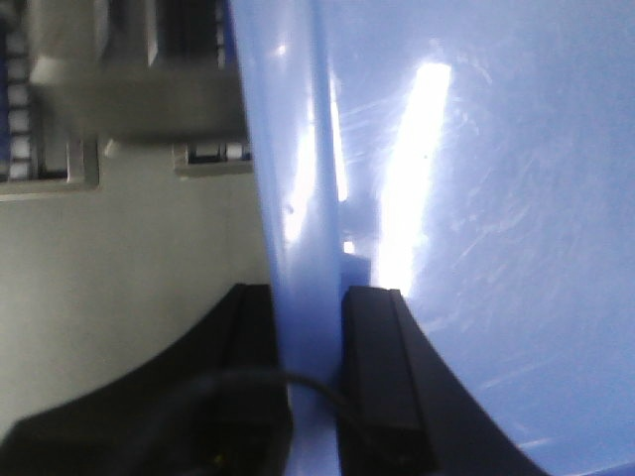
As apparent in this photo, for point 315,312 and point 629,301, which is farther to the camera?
point 629,301

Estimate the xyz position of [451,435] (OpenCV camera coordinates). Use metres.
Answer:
(0.019, 0.028, 0.063)

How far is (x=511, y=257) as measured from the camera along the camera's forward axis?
0.486ft

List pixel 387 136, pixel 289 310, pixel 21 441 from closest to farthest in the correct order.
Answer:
1. pixel 21 441
2. pixel 289 310
3. pixel 387 136

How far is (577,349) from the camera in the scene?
154 mm

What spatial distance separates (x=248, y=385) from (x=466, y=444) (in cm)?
3.3

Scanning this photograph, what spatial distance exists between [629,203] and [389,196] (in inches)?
2.86

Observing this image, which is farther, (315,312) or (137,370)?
(315,312)

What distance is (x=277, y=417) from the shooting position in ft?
0.236

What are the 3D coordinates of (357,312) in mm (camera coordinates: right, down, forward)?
(10, 19, 97)

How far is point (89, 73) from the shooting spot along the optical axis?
193mm

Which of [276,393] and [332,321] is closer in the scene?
[276,393]

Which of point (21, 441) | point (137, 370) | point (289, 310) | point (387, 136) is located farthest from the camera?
point (387, 136)

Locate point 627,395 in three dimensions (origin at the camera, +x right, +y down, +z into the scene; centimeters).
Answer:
(10.3, 5.8, 15.8)

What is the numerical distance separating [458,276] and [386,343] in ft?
0.226

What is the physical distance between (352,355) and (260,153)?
0.141 ft

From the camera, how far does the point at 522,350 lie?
15.3 centimetres

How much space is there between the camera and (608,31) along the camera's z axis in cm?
14.1

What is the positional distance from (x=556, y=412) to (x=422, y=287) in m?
0.062

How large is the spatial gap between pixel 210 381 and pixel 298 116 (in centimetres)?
5.3

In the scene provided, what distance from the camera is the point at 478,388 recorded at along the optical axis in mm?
153

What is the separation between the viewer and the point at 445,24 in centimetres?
13.7

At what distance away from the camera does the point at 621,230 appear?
0.152 metres
